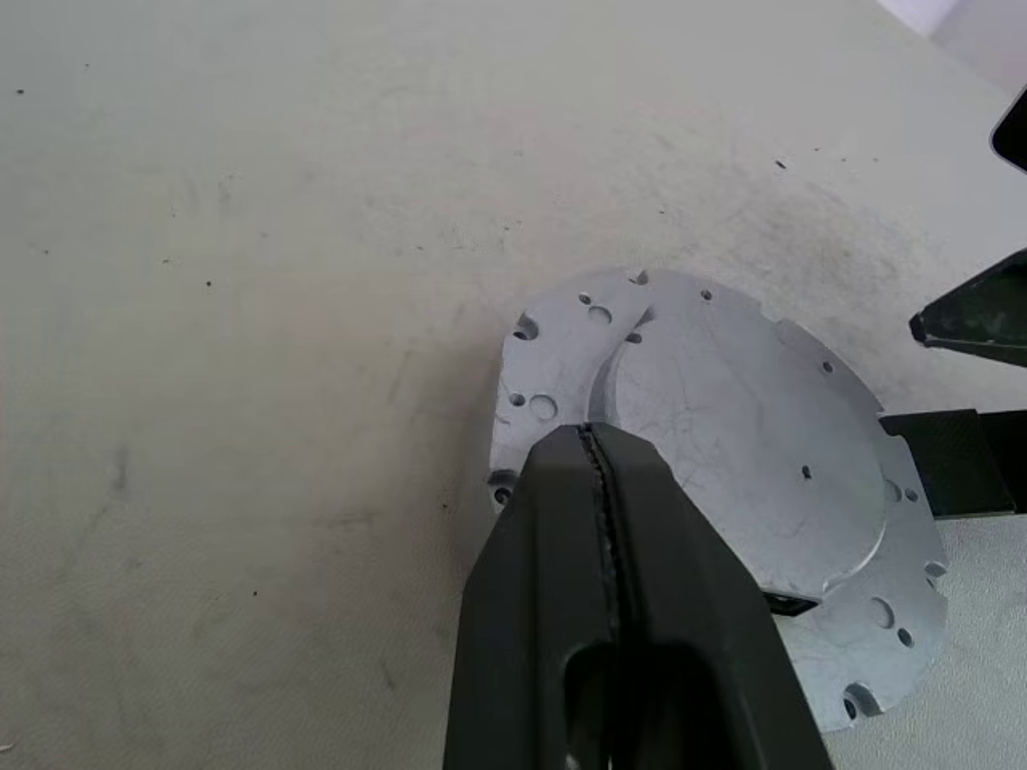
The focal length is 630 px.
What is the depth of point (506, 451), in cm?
11.0
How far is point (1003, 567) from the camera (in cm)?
19.7
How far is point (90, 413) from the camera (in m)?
0.129
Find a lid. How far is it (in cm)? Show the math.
Location: (729, 467)
Edges: (513, 328), (946, 619)
Size in the image = sqrt((946 - 513)**2 + (619 - 328)**2) = 522 px
Physical size ~ 10.5 cm
Distance from the camera = focal length * physical size / size in the image = 630 * 10.5 / 522 = 12.7 cm
